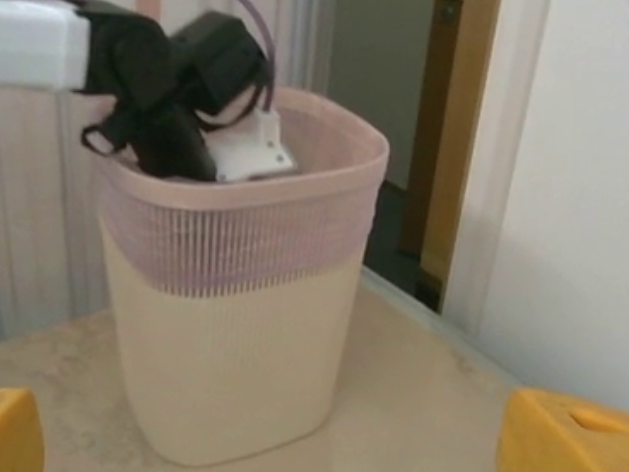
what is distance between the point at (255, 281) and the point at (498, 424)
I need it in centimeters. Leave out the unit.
34.5
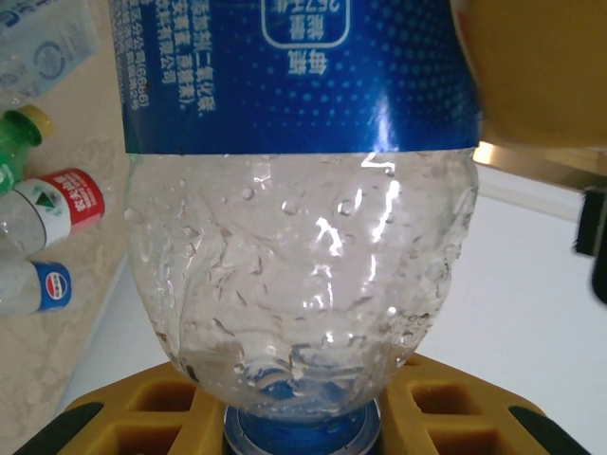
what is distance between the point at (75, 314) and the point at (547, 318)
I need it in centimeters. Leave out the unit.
76.6
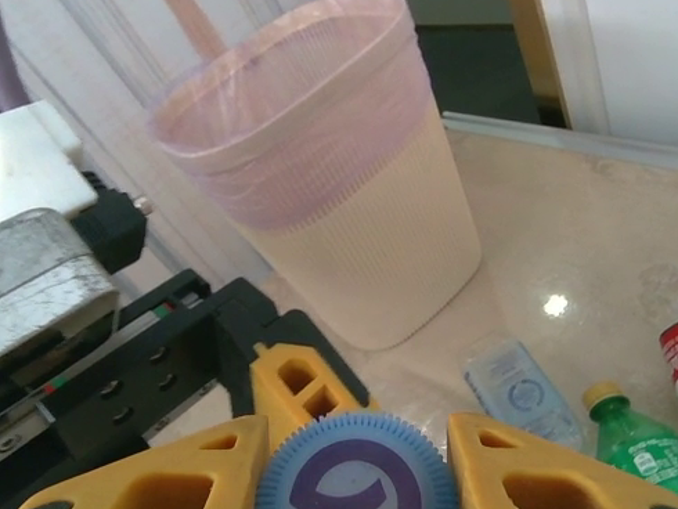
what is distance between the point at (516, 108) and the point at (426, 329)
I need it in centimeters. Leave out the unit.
187.9
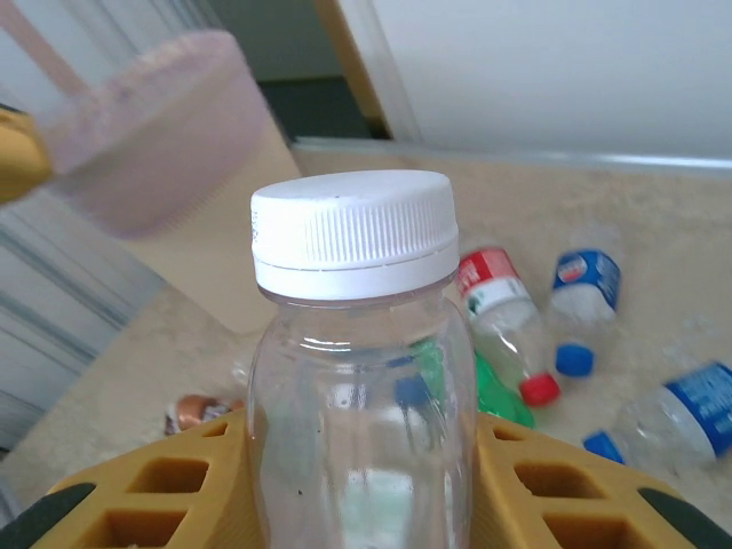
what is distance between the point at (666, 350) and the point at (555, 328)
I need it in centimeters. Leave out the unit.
9.5
